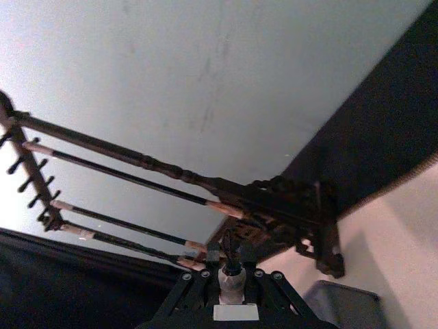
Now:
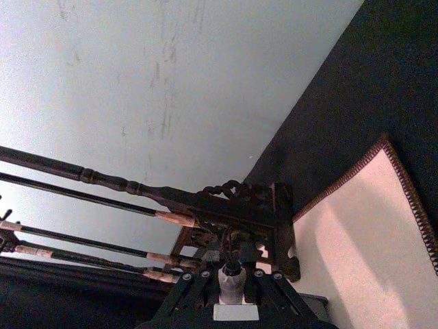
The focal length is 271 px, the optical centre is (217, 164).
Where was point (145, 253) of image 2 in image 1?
[184, 241]
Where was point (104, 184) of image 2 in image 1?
[162, 171]
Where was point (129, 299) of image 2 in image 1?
[148, 287]
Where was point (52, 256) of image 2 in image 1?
[94, 237]
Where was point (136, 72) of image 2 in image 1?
[186, 66]
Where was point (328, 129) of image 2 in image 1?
[381, 131]
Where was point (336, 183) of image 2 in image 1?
[391, 184]
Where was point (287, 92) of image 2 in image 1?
[333, 92]
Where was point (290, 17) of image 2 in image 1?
[348, 17]
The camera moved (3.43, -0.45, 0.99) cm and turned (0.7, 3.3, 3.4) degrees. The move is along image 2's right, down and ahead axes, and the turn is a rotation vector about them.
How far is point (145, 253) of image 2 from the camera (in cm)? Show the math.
In image 1: (184, 241)
Lens distortion: small
Corrected for the turn = (184, 241) rotated by (-0.7, -3.3, -3.4) degrees = (173, 248)
Shift in x = 173 - 145 = 28 px
Pixels from centre = 173 - 217 = -44 px
Depth = (focal length * move right - pixels from centre * move ahead) / shift = (271 * 3.43 - (-44) * 0.99) / 28 = (929.53 - (-43.56)) / 28 = 973.09 / 28 = 34.8 cm
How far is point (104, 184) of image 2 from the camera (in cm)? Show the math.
In image 1: (162, 171)
Lens distortion: small
Corrected for the turn = (162, 171) rotated by (-0.7, -3.3, -3.4) degrees = (146, 178)
Shift in x = 146 - 104 = 42 px
Pixels from centre = 146 - 217 = -71 px
Depth = (focal length * move right - pixels from centre * move ahead) / shift = (271 * 3.43 - (-71) * 0.99) / 42 = (929.53 - (-70.29)) / 42 = 999.82 / 42 = 23.8 cm
